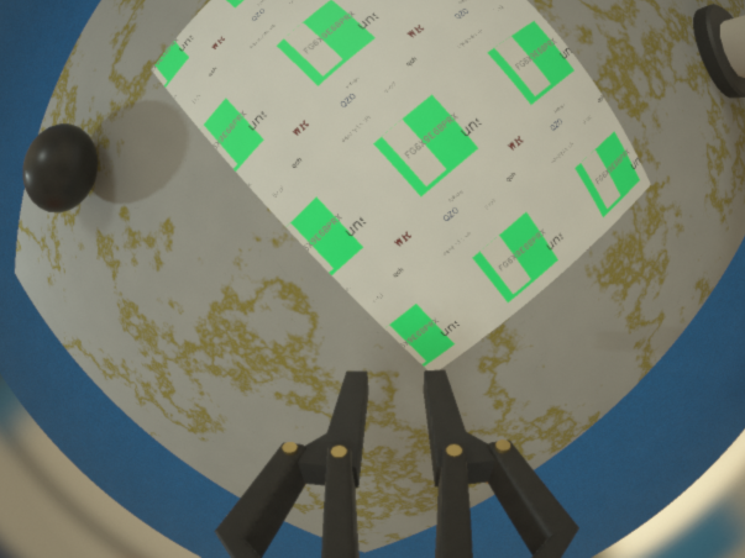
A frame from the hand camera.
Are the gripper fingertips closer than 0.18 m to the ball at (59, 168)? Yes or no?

No

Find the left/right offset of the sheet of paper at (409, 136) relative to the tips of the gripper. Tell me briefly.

It's 0.008 m right.

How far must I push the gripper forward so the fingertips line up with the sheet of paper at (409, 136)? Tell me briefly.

0.071 m or so.

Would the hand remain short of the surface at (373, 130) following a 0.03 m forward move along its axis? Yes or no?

Yes

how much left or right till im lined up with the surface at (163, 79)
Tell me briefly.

For the surface at (163, 79): 0.158 m left.

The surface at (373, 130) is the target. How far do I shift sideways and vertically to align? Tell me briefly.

Move 0.012 m left and 0.108 m up.

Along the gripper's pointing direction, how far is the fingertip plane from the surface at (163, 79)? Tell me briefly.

0.071 m in the pointing direction.

